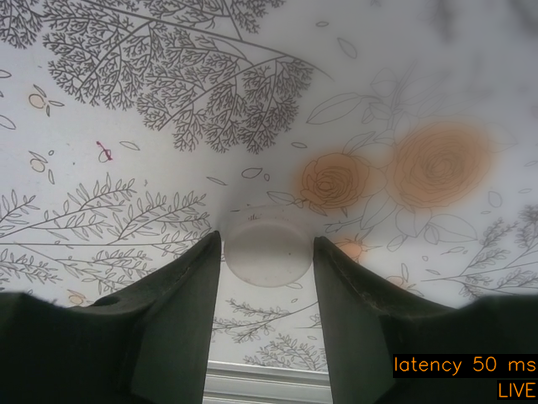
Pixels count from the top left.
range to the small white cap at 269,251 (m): 0.144
